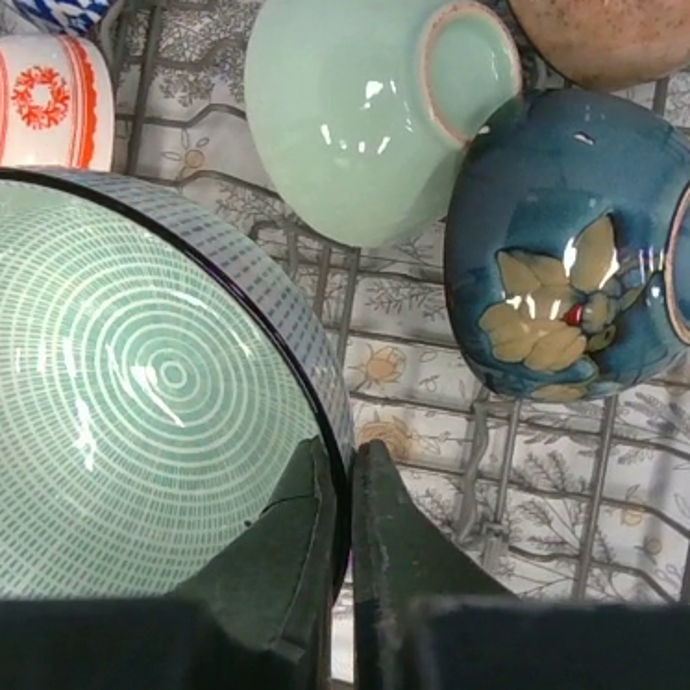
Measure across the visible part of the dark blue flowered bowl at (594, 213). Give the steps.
Actual size ~ 10.7 cm
Opposite edges: (591, 93), (591, 396)
Apparent size = 396 - 93 = 303 px
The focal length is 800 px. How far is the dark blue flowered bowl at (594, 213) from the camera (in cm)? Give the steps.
Depth = focal length * actual size / apparent size = 800 * 10.7 / 303 = 28.3 cm
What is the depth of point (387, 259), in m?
0.383
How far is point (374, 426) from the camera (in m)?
0.383
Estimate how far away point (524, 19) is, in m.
0.298
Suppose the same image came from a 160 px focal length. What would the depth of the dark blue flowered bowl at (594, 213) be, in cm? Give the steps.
Depth = focal length * actual size / apparent size = 160 * 10.7 / 303 = 5.7 cm
